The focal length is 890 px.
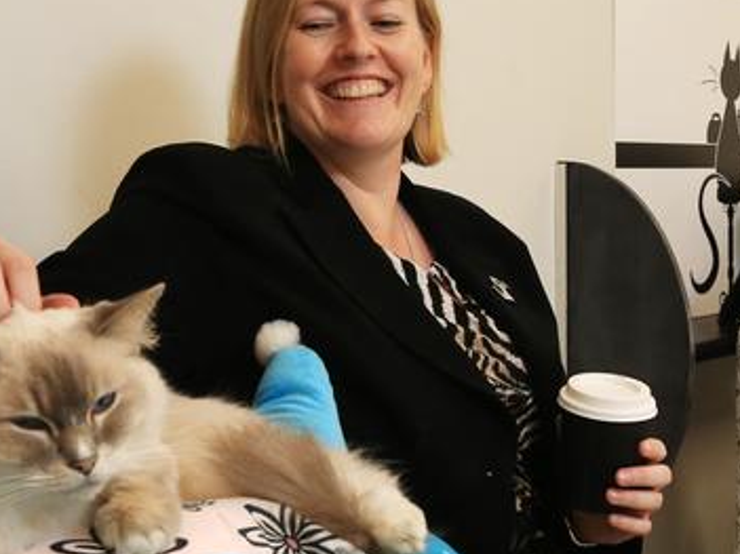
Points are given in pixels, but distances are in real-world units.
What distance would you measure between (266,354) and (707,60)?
141 cm

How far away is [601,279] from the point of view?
1.55 m

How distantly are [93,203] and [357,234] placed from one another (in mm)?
368

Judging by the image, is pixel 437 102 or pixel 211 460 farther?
pixel 437 102

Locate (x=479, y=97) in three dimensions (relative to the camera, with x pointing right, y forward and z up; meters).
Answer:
(0.18, 1.48, 0.30)

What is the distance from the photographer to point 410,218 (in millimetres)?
1127

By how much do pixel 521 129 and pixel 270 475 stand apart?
1.11 metres

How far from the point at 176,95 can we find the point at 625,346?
0.84 meters

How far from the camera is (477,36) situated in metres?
1.46

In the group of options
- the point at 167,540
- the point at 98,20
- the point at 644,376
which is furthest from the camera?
the point at 644,376

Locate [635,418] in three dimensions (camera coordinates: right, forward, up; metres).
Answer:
(0.26, 0.84, -0.14)

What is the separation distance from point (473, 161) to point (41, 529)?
1071mm

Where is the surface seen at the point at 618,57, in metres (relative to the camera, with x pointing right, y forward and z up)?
(0.48, 1.66, 0.42)

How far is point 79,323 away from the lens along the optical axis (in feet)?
1.89

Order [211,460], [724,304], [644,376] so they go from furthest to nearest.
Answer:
[724,304]
[644,376]
[211,460]

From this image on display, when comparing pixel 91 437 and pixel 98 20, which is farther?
pixel 98 20

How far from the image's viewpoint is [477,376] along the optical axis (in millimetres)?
908

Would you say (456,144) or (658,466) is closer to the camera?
(658,466)

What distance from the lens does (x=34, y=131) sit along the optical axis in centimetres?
105

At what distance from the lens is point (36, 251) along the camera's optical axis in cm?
107

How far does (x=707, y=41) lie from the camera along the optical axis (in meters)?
1.82

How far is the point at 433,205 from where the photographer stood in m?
1.13

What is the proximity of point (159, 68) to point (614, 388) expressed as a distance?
677 mm
